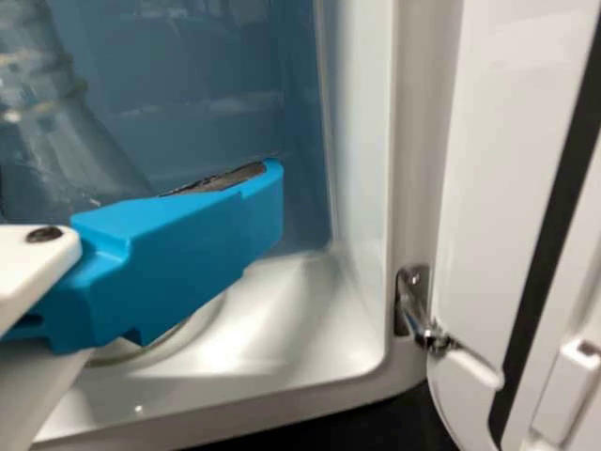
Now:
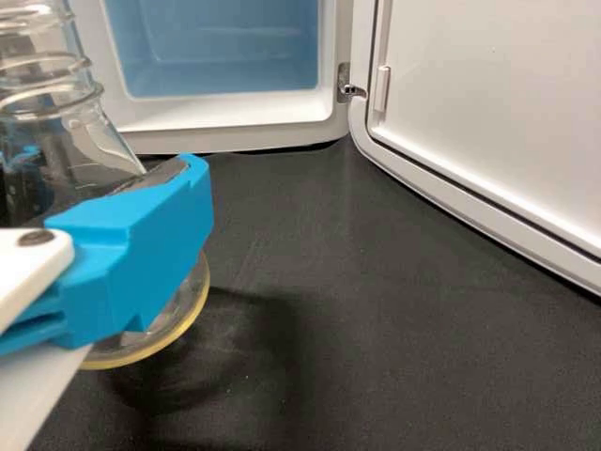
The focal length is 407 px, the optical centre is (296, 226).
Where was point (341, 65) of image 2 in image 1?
[406, 270]
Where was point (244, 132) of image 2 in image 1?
[183, 417]
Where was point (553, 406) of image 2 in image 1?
out of view
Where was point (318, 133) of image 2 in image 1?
[355, 393]
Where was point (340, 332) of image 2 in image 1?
out of view
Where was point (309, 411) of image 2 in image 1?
out of view
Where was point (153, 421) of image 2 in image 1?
out of view
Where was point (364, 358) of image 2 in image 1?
out of view
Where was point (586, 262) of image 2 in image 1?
out of view
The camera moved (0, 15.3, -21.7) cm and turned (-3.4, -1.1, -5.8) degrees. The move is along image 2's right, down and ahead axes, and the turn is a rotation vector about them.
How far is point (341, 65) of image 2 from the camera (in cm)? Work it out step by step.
Same point in image 1: (406, 270)
Lens distortion: small
Without the rotation = (406, 270) rotated by (3.4, 1.1, 5.8) degrees = (410, 257)
Shift in y = 257 - 65 = 192 px
Pixels from centre = 257 - 226 = 31 px
Depth = (focal length * move down - pixels from centre * move ahead) / shift = (407 * 15.3 - 31 * (-21.7)) / 192 = (6227.1 - (-672.7)) / 192 = 6899.8 / 192 = 35.9 cm
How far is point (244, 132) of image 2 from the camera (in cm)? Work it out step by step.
Same point in image 1: (183, 417)
Lens distortion: small
Without the rotation = (183, 417) rotated by (3.4, 1.1, 5.8) degrees = (177, 376)
Shift in y = 376 - 132 = 244 px
Pixels from centre = 376 - 226 = 150 px
Depth = (focal length * move down - pixels from centre * move ahead) / shift = (407 * 15.3 - 150 * (-21.7)) / 244 = (6227.1 - (-3255)) / 244 = 9482.1 / 244 = 38.9 cm
